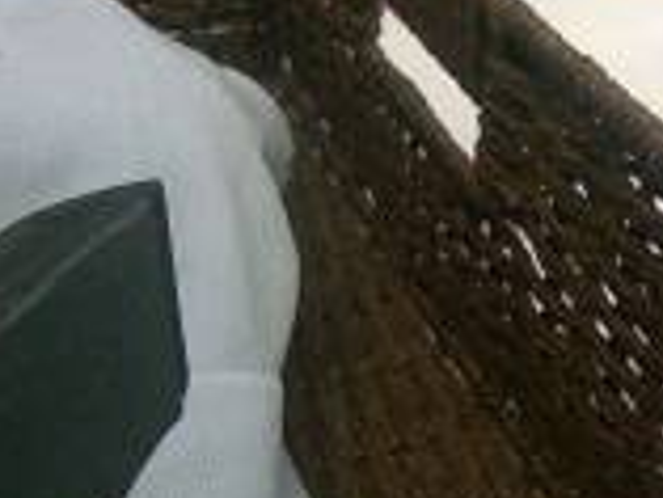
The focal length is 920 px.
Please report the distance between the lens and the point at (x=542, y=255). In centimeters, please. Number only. 20.2
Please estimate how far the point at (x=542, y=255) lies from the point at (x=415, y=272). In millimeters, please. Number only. 90
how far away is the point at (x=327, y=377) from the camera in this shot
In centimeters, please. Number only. 27.0
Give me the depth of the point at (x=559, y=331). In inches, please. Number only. 8.1
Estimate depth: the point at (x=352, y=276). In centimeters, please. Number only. 30.4
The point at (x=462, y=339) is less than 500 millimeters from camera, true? Yes.
